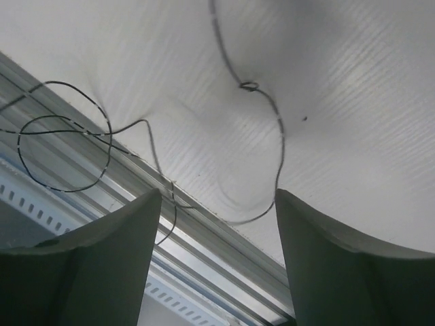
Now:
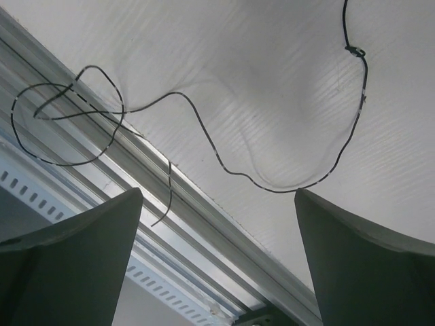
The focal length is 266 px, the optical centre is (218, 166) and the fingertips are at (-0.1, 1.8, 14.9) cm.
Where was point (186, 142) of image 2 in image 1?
[181, 158]
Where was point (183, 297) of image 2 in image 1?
[202, 312]
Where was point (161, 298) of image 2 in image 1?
[180, 313]
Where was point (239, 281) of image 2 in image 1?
[255, 295]
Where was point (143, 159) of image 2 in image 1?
[145, 177]
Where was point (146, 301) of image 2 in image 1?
[165, 316]
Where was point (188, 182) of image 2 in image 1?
[190, 197]
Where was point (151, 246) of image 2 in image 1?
[163, 263]
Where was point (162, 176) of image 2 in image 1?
[165, 193]
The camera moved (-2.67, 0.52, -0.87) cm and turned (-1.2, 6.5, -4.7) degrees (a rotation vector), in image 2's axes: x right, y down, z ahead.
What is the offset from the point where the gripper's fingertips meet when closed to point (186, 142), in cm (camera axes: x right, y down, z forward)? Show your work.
In image 1: (181, 158)
Lens distortion: small
Corrected for the turn = (181, 158) rotated by (1.2, -6.5, 4.7) degrees = (151, 148)
Disparity in x = 151 - 186 = -35 px
Pixels from centre = 151 - 218 = -67 px
Depth = (focal length × move right - pixels from centre × move ahead) / disparity = (266 × (-2.67) - (-67) × (-0.87)) / (-35) = (-710.22 - 58.29) / (-35) = -768.51 / (-35) = 22.0 cm
Right of the camera = (x - centre x) × depth / focal length = (186 - 218) × 22.0 / 266 = -2.6 cm
Down from the camera = (y - centre y) × depth / focal length = (142 - 166) × 22.0 / 266 = -2.0 cm
From the fingertips = (right, down, depth) - fingertips = (-2.6, -2.0, 22.0) - (-0.1, 1.8, 14.9) = (-2.5, -3.8, 7.1) cm
Would the fingertips close on that exact spot? no
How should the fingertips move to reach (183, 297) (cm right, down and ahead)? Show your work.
In image 1: (202, 312)
Lens distortion: small
Corrected for the turn = (202, 312) rotated by (1.2, -6.5, 4.7) degrees = (160, 304)
Disparity in x = 160 - 183 = -23 px
Pixels from centre = 160 - 218 = -58 px
Depth = (focal length × move right - pixels from centre × move ahead) / disparity = (266 × (-2.67) - (-58) × (-0.87)) / (-23) = (-710.22 - 50.46) / (-23) = -760.68 / (-23) = 33.1 cm
Right of the camera = (x - centre x) × depth / focal length = (183 - 218) × 33.1 / 266 = -4.4 cm
Down from the camera = (y - centre y) × depth / focal length = (297 - 166) × 33.1 / 266 = 16.3 cm
From the fingertips = (right, down, depth) - fingertips = (-4.4, 16.3, 33.1) - (-0.1, 1.8, 14.9) = (-4.3, 14.5, 18.2) cm
Would the fingertips close on that exact spot? no
